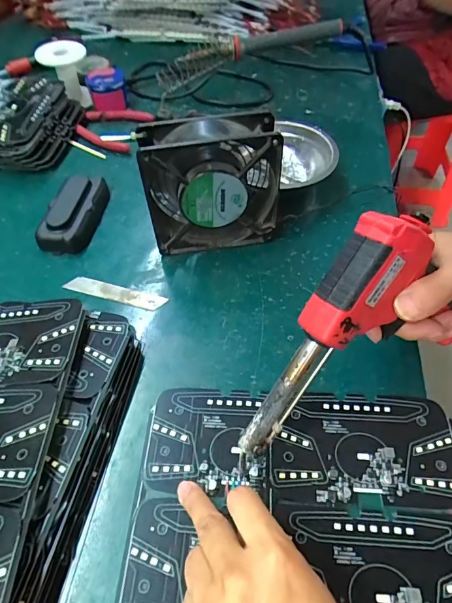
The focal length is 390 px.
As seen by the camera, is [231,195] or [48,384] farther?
[231,195]

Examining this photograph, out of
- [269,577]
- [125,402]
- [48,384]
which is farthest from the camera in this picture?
[125,402]

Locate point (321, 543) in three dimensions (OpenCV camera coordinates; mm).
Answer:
(60, 152, 247)

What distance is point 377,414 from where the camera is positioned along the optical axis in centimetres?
29.6

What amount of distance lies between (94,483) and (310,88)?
1.941 ft

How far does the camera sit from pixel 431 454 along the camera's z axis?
0.277 meters

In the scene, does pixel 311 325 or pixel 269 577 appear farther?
pixel 311 325

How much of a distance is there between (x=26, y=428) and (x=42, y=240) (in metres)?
0.208

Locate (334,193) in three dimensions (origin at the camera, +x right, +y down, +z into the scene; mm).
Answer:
(117, -118, 428)

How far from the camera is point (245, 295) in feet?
1.212

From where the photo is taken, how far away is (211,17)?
2.139ft

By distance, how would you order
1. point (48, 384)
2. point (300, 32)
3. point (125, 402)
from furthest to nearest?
point (300, 32) → point (125, 402) → point (48, 384)

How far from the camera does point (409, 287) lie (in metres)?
0.242

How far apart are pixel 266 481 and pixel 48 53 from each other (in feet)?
1.917

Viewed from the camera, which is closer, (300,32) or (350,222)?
(350,222)

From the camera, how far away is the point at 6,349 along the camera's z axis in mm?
309

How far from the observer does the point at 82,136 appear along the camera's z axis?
51.8 centimetres

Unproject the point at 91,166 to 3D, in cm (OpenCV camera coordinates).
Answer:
(-16.9, -16.9, 49.5)

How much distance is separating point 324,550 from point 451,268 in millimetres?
192

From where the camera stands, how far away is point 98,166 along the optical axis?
1.616 ft

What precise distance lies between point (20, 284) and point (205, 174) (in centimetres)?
21.2

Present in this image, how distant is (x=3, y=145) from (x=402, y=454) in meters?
0.507

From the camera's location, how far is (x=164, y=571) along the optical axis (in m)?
0.242
